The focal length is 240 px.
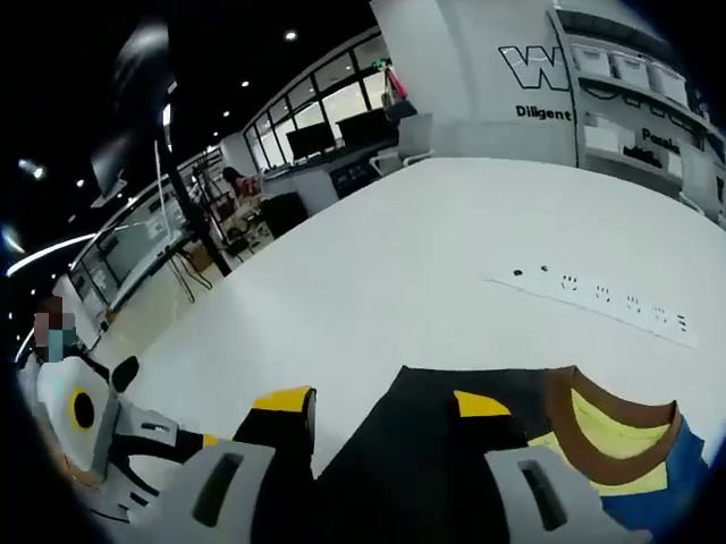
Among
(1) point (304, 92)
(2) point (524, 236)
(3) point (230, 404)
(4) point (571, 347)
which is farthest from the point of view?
(1) point (304, 92)

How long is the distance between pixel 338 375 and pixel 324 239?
11.40 inches

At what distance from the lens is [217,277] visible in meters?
2.64

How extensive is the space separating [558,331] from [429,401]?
0.12 meters

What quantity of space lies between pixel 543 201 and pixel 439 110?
205.2 centimetres

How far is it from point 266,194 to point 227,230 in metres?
1.24

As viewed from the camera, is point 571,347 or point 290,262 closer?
point 571,347

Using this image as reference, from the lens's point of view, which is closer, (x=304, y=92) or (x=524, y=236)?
(x=524, y=236)

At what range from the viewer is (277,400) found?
0.281 feet

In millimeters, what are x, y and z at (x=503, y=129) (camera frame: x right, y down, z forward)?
(455, -554, 639)

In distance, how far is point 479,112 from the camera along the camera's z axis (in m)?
1.61

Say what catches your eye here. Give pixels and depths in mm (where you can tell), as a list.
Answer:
- brown collar [589,436]
- dark cloth [386,465]: 117 mm

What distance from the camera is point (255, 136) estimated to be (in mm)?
4425

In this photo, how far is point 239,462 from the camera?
0.05 m

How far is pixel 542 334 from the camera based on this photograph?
160 millimetres

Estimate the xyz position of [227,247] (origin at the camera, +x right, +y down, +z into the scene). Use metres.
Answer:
(-2.204, -0.535, 3.017)

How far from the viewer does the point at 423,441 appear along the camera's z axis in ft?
0.41

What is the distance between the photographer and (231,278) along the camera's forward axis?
16.73 inches
